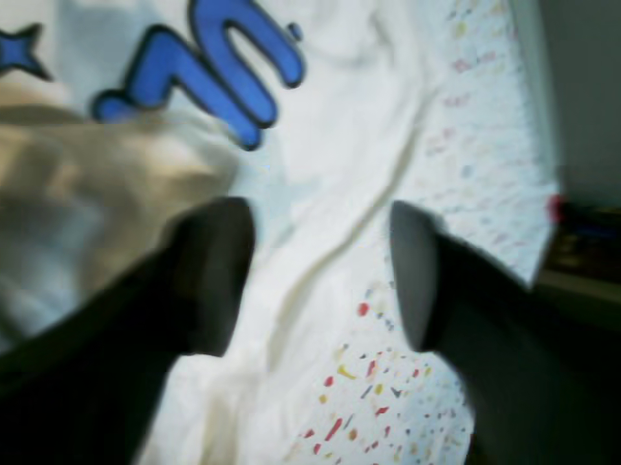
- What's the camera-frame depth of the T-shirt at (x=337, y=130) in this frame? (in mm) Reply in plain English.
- Around 239 mm.
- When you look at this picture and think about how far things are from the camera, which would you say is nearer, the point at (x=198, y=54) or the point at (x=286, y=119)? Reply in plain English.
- The point at (x=198, y=54) sits closer.
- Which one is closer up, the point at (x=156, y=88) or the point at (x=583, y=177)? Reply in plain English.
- Should be the point at (x=156, y=88).
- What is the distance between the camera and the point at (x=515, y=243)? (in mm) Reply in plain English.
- It's 517 mm away.
